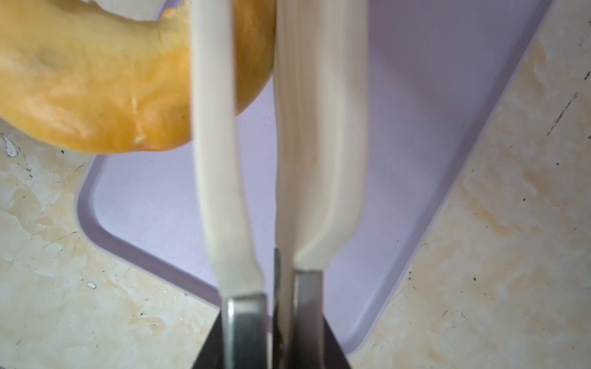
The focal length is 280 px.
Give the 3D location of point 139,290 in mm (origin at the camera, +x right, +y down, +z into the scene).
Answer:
(-137, 86, 237)

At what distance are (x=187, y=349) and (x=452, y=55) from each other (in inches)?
12.95

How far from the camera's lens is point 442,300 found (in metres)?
0.282

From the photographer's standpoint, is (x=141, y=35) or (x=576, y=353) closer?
(x=141, y=35)

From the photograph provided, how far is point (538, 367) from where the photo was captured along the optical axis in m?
0.310

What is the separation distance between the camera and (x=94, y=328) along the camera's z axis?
9.34 inches

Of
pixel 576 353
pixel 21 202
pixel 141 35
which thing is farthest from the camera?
pixel 576 353

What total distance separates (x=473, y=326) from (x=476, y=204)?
0.361 ft

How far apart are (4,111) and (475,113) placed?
0.967 feet

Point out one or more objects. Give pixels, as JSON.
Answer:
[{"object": "golden ring doughnut", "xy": [12, 40]}]

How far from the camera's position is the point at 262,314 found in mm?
60

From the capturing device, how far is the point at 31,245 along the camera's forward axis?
21.7 centimetres

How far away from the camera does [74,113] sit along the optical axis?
0.218ft

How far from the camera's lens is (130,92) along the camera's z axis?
69 millimetres

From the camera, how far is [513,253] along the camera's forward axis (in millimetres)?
284

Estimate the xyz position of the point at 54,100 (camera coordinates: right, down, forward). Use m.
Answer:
(-0.061, -0.020, 0.063)

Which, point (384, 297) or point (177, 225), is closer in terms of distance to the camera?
point (177, 225)

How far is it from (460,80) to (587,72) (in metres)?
0.118
